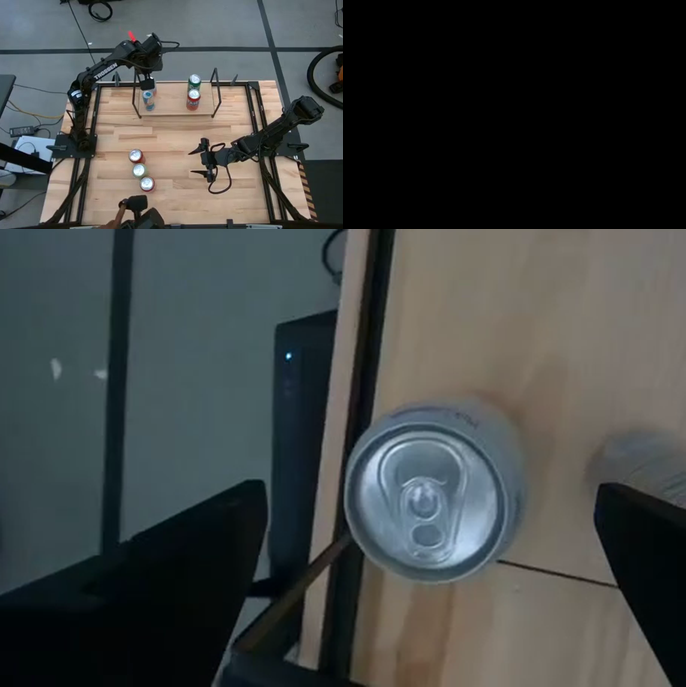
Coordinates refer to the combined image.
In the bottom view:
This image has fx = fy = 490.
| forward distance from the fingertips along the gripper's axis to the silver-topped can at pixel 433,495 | 5 centimeters. |
